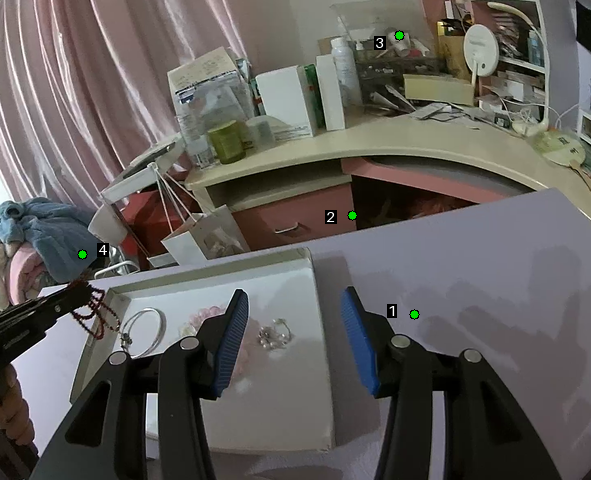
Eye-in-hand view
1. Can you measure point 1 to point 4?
118.2 cm
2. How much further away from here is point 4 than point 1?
60.0 cm
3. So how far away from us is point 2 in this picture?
67.6 cm
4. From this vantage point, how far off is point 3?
57.8 cm
